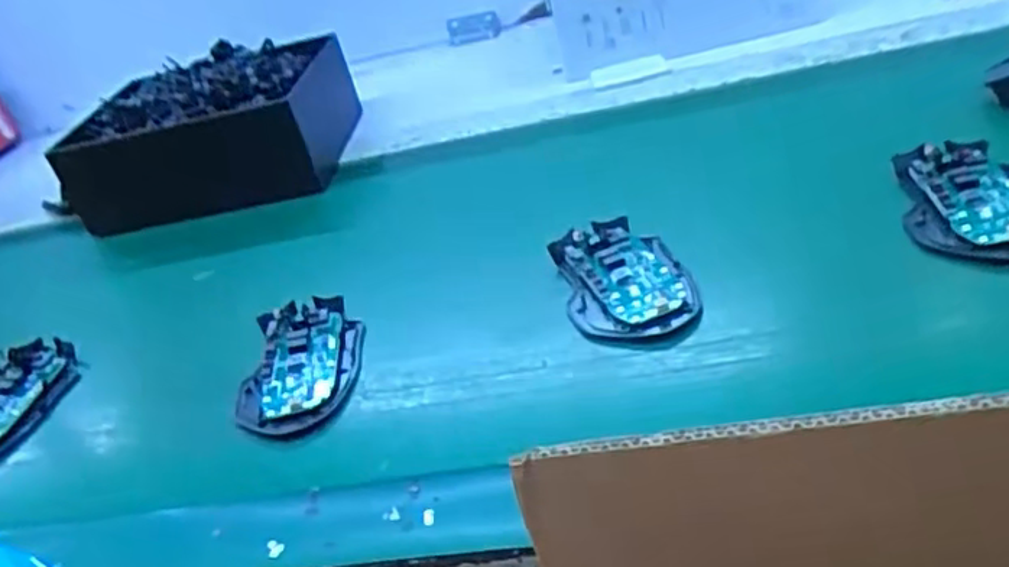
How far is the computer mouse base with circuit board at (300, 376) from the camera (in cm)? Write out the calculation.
Endpoints: (293, 300), (293, 439)
Actual span ≈ 8.8 cm
Span in pixels = 439 − 300 = 139 px
Focal length ≈ 840 px
Distance from the camera = focal length × actual span ÷ span in pixels = 840 × 8.8 ÷ 139 = 53.2 cm
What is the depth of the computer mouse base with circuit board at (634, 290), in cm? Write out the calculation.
Endpoints: (547, 246), (700, 318)
Actual span ≈ 10.4 cm
Span in pixels = √((700 − 547)² + (318 − 246)²) = 169 px
Distance from the camera = focal length × actual span ÷ span in pixels = 840 × 10.4 ÷ 169 = 51.7 cm
